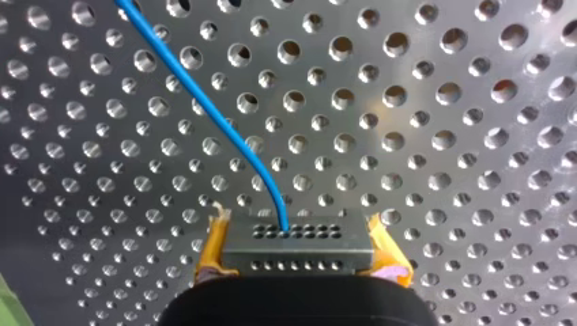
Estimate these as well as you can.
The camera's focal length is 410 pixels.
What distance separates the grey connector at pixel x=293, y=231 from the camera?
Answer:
118mm
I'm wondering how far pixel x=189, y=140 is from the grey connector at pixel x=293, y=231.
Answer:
89mm
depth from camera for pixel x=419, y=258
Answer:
205mm
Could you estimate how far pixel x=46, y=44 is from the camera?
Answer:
171mm
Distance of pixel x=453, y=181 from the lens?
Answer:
179mm
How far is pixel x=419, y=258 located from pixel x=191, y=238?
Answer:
119mm
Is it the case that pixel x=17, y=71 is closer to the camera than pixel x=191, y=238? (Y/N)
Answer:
Y
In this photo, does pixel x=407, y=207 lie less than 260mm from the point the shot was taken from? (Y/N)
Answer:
Y
